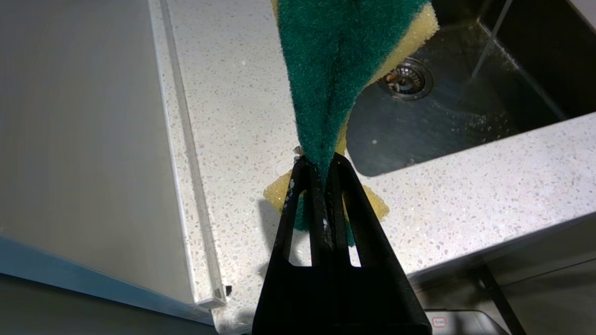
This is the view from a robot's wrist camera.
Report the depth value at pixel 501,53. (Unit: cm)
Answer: Pixel 501,53 appears at a camera distance of 67.2 cm.
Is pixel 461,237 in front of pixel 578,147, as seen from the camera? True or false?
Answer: true
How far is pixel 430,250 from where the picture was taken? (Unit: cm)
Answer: The distance between the lens and pixel 430,250 is 28.3 cm.
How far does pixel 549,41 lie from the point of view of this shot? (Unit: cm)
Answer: Pixel 549,41 sits 58.8 cm from the camera.
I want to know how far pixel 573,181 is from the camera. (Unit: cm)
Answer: Along the camera's viewing axis, pixel 573,181 is 31.5 cm out.
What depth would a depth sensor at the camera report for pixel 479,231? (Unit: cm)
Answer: In camera coordinates, pixel 479,231 has a depth of 29.1 cm.
